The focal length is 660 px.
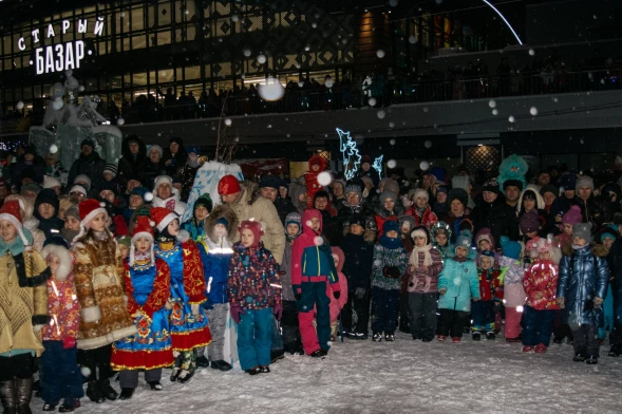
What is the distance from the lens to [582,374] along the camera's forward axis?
6609mm

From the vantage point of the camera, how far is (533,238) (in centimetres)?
796

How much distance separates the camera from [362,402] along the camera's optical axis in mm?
5681

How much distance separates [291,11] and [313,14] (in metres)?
1.34

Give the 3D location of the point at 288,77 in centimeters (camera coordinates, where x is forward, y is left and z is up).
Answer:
(3026, 102, 594)

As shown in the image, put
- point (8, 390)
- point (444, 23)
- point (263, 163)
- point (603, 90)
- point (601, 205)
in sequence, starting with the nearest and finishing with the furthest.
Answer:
point (8, 390) → point (601, 205) → point (603, 90) → point (263, 163) → point (444, 23)

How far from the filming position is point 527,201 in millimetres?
8743

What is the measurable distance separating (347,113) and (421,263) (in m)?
17.4

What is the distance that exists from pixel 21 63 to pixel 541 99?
3390 centimetres

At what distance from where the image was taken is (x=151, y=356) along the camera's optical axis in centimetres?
596

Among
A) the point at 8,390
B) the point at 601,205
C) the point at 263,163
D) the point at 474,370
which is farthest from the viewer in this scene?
the point at 263,163

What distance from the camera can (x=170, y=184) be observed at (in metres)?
8.09

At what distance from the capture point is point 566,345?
26.3 ft

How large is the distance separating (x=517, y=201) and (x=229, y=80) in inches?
980

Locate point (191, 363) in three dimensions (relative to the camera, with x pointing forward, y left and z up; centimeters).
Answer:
(652, 118, -155)

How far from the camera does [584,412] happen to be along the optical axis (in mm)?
5388

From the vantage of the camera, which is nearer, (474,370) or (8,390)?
(8,390)

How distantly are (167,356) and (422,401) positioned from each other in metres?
2.33

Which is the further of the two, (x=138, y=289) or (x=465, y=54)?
(x=465, y=54)

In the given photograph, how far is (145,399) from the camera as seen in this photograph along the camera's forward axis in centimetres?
591

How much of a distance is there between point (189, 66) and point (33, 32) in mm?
12798

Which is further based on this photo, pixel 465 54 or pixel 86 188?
pixel 465 54

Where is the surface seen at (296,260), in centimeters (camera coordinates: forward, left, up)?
(746, 17, -60)
